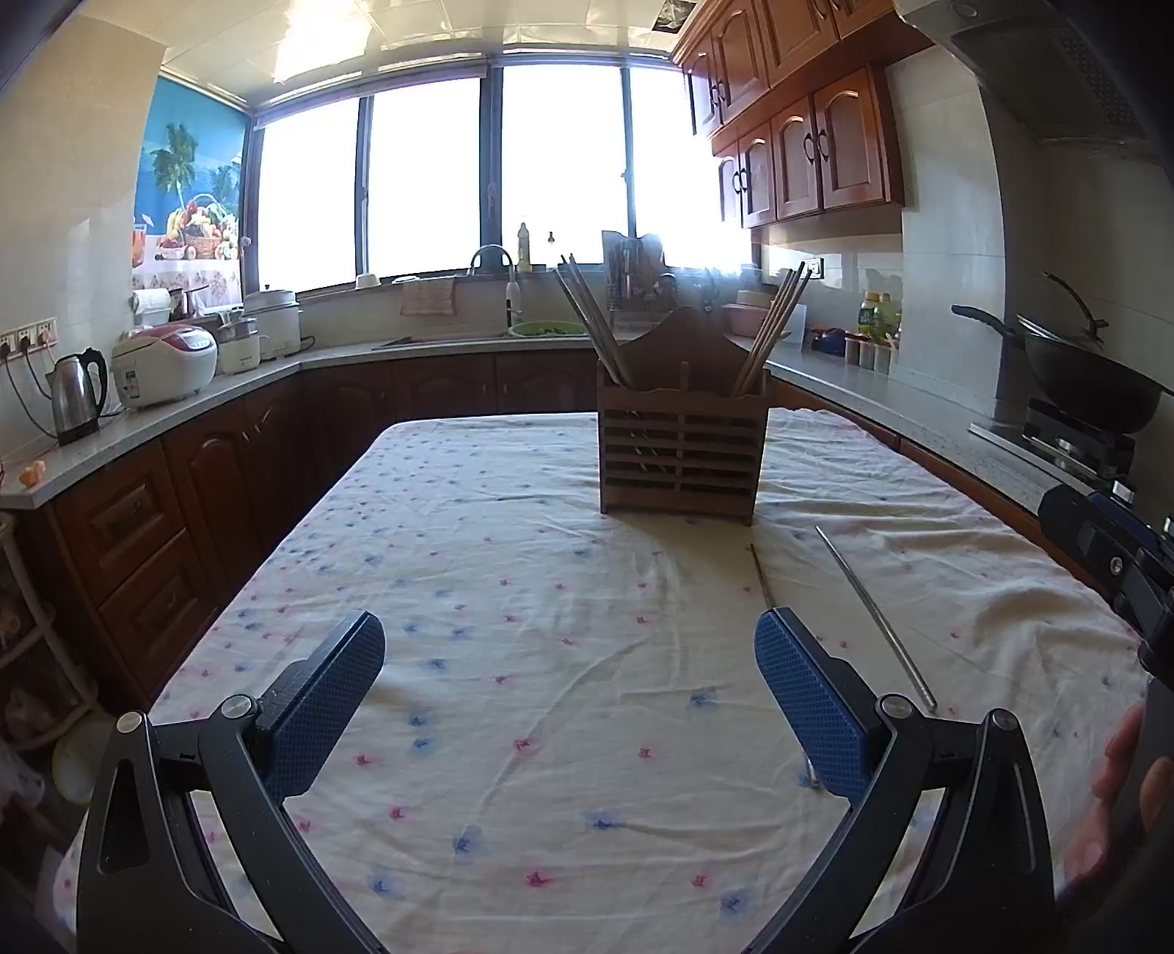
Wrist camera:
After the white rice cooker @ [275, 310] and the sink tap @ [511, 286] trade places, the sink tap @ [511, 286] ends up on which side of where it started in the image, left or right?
left

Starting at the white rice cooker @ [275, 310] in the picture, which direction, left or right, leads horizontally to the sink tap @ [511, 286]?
right

